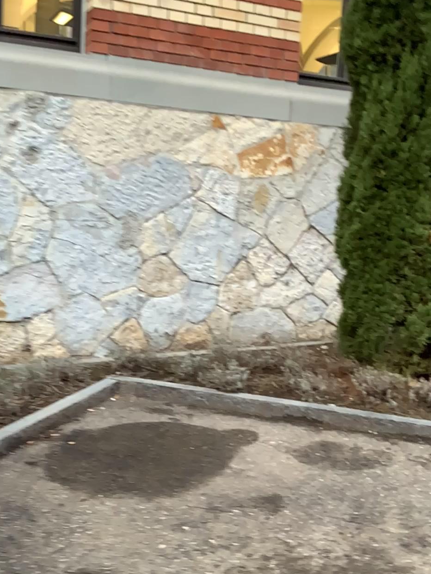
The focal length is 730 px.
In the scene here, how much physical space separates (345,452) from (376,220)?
1.29 metres

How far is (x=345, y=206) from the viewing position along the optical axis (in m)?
4.20

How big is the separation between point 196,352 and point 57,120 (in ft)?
5.61

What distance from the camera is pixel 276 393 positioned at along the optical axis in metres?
4.41

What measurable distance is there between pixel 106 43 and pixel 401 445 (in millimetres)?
3107

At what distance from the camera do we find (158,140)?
4919mm

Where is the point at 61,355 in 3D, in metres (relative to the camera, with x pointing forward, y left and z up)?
(4.58, 0.95, -0.42)

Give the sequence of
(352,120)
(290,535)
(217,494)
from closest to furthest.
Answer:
(290,535), (217,494), (352,120)

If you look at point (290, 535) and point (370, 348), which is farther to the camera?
point (370, 348)

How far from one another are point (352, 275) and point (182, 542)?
2.02m

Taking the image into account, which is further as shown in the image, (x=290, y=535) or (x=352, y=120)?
(x=352, y=120)

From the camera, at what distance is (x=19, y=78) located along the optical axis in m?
4.54

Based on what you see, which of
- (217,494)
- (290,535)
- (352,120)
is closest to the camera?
(290,535)

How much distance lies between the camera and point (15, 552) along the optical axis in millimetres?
2601

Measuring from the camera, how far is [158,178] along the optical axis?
496 centimetres

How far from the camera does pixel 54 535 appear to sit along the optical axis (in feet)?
8.95

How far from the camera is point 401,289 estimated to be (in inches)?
161

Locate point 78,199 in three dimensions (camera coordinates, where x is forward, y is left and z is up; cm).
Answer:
(478, 88, 57)

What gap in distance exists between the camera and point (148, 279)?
5.01 meters

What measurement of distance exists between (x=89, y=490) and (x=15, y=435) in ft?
2.19

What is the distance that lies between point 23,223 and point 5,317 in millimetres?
598

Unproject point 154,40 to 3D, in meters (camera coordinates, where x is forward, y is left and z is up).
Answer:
(4.89, 0.40, 1.65)
